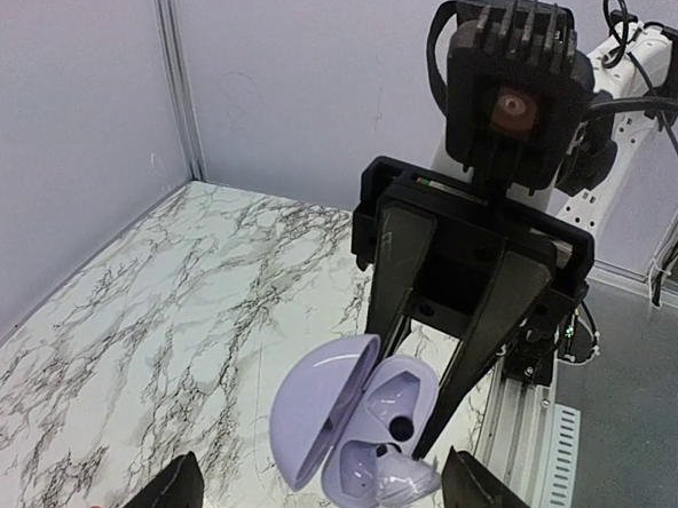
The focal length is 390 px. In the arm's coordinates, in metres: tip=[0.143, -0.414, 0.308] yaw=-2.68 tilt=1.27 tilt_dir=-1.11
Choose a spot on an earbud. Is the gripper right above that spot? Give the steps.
Earbud: at (409, 479)
Spot straight below the gripper: (322, 476)
Gap right in the image ≈ 0.021 m
Gap up in the image ≈ -0.006 m
Image right, in the arm's axes = (cos(yaw), sin(yaw)) = (cos(-2.68), sin(-2.68)) = (-0.895, -0.445)
Image up, in the arm's axes = (-sin(yaw), cos(yaw)) = (0.445, -0.895)
Move = gap right · image right + gap up · image up = 0.021 · (-0.895, -0.445) + (-0.006) · (0.445, -0.895) = (-0.021, -0.004) m
Target = tip + move = (0.143, -0.414) + (-0.021, -0.004) = (0.122, -0.418) m
Distance to move = √((-0.021)² + (-0.004)²) = 0.021 m
Lined up (within 0.02 m)? 0.021 ≥ 0.02, so no
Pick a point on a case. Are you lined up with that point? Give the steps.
Case: at (334, 417)
Spot straight below the gripper: (322, 476)
Gap right in the image ≈ 0.003 m
Gap up in the image ≈ 0.013 m
Image right, in the arm's axes = (cos(yaw), sin(yaw)) = (cos(-2.68), sin(-2.68)) = (-0.895, -0.445)
Image up, in the arm's axes = (-sin(yaw), cos(yaw)) = (0.445, -0.895)
Move = gap right · image right + gap up · image up = 0.003 · (-0.895, -0.445) + 0.013 · (0.445, -0.895) = (0.003, -0.013) m
Target = tip + move = (0.143, -0.414) + (0.003, -0.013) = (0.146, -0.427) m
Distance to move = √(0.003² + (-0.013)²) = 0.013 m
Lined up (within 0.02 m)? 0.013 < 0.02, so yes
